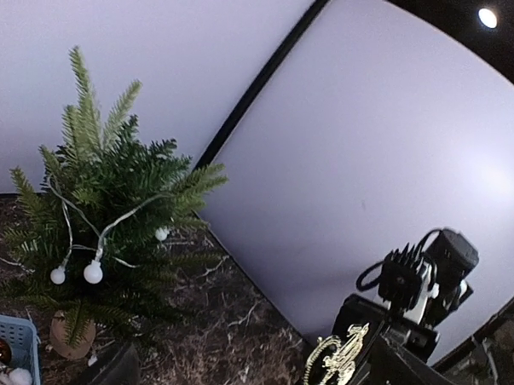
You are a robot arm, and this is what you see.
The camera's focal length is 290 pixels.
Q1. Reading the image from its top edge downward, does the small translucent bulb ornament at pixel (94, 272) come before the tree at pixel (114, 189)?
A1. no

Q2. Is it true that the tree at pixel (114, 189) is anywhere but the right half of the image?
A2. yes

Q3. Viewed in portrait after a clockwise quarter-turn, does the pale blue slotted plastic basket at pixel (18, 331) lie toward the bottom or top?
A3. top

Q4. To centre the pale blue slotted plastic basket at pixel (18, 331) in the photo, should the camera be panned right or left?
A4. left

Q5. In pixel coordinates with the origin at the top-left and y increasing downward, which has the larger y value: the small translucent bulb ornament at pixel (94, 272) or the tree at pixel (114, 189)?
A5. the small translucent bulb ornament

